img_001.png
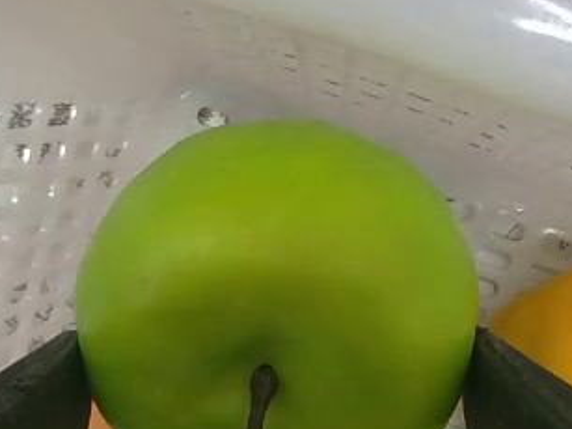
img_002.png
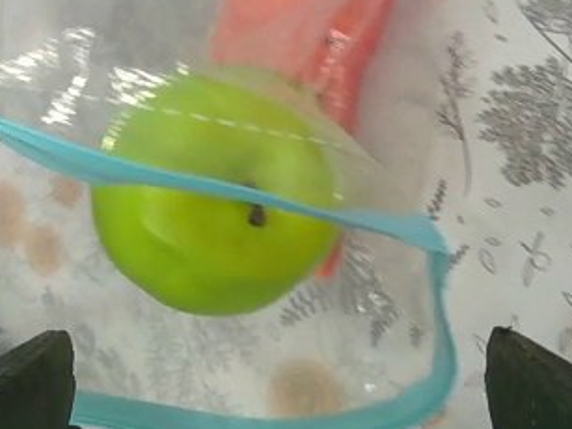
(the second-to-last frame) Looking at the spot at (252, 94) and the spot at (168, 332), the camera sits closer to the spot at (168, 332).
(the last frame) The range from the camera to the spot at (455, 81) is 30.0 cm.
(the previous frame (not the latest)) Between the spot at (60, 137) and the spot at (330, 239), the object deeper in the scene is the spot at (60, 137).
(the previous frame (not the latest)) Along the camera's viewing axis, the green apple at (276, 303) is 11.6 cm out.
